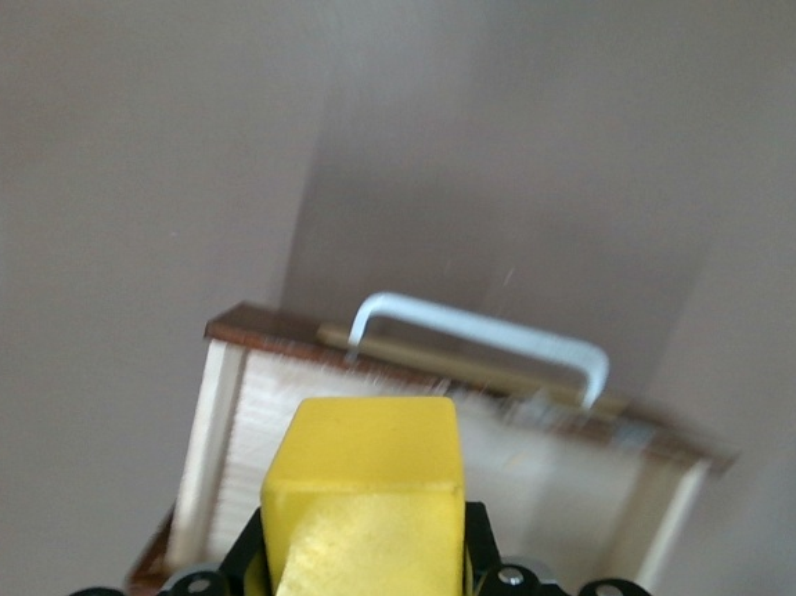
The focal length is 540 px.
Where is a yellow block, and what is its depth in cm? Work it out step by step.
Position in the image: (363, 531)
Opposite edges: (262, 519), (464, 519)
Size in pixels = 464 − 262 = 202 px
Actual size ≈ 5.1 cm
Depth = focal length × actual size / size in pixels = 540 × 5.1 / 202 = 13.6 cm
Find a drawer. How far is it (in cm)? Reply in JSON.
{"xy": [511, 476], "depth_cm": 41.8}
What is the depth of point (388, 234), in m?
0.47
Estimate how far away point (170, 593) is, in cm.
11.1
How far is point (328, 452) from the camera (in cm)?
14.6
